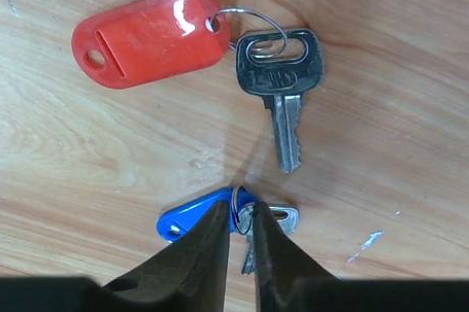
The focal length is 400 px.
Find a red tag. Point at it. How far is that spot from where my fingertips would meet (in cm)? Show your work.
Where the fingertips would meet: at (240, 211), depth ~ 14.9 cm
Red tag: at (159, 37), depth ~ 10.9 cm
Ahead = object depth - fingertip depth = 10.9 - 14.9 = -4.0 cm
Right of the fingertips ~ -2.0 cm
Down from the fingertips ~ -5.3 cm
Total distance = sqrt(ahead**2 + right**2 + down**2) = sqrt((-4.0)**2 + (-2.0)**2 + (-5.3)**2) = 6.9 cm
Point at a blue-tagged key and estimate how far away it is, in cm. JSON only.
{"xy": [176, 222], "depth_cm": 16.6}
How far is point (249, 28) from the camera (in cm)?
10.9
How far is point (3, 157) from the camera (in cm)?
15.4
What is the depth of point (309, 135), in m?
0.133
